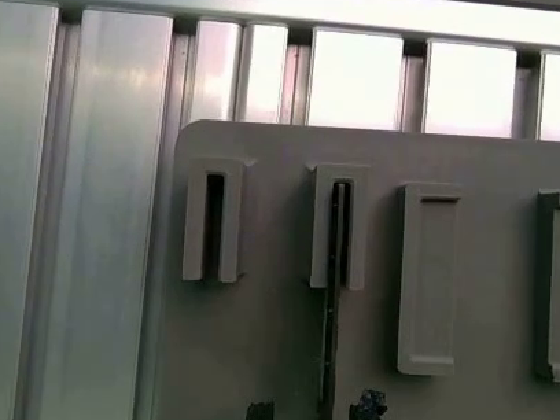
Operator: depth from camera for the spot at (216,409)
A rough figure will do.
Robot: The z-distance from the camera to the spot at (216,409) is 0.18 m.
Operator: Compute the depth of the spot at (315,349) in camera coordinates. A rough figure will do.
Robot: The spot at (315,349) is at a depth of 0.18 m.
Operator: Depth reading at the spot at (406,288)? A rough figure will do.
Robot: The spot at (406,288) appears at a camera distance of 0.17 m.
Operator: Where along the depth axis is the spot at (221,365), counting from the camera? A rough figure will do.
Robot: The camera sees the spot at (221,365) at a depth of 0.18 m.
Operator: How far into the scene is the spot at (271,74), counting from the camera? A rough figure will do.
Robot: The range from the camera to the spot at (271,74) is 0.18 m.
